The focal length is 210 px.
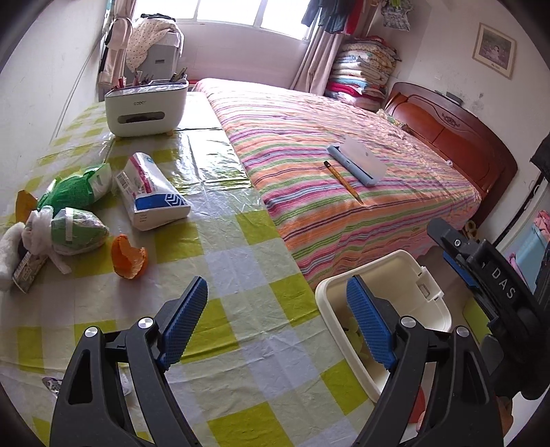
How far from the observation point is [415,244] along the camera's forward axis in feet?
2.28

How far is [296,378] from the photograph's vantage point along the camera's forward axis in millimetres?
157

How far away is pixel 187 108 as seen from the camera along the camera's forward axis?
587 millimetres

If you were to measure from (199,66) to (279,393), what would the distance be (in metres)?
2.78

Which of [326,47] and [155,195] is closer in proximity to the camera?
[155,195]

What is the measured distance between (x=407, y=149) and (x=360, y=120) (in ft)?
1.18

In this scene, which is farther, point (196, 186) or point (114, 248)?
point (196, 186)

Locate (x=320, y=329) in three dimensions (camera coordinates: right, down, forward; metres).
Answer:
(0.046, 0.108, 0.199)

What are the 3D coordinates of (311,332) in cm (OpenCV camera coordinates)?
(3.6, 10.9, 19.5)

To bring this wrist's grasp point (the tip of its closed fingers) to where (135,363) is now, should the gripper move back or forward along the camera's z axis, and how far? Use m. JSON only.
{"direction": "back", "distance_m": 0.083}

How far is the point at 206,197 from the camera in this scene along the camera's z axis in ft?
0.99

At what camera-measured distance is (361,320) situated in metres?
0.09

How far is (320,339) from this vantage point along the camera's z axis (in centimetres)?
19.1

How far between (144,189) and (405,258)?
1.340ft

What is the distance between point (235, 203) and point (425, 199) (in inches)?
23.28

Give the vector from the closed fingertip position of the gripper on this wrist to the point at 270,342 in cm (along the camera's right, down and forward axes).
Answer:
(-0.5, 7.5, 4.8)

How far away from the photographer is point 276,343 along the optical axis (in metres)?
0.18

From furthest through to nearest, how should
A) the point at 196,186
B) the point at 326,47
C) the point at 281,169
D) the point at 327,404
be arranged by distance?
the point at 326,47 > the point at 281,169 > the point at 196,186 > the point at 327,404

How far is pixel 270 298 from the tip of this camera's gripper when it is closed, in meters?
0.09

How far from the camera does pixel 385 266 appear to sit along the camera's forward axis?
11.91 inches

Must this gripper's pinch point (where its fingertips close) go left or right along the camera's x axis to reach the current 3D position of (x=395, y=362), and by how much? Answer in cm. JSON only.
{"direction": "right", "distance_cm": 4.3}

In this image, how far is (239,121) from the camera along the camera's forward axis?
1.916ft

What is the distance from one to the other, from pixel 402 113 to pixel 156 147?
246.2 cm

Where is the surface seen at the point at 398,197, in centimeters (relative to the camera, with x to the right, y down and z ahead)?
(31.1, -7.3, 47.1)

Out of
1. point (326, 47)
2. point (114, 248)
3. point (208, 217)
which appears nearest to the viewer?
point (114, 248)

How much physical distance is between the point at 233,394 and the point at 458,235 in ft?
0.72

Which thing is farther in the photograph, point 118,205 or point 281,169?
point 281,169
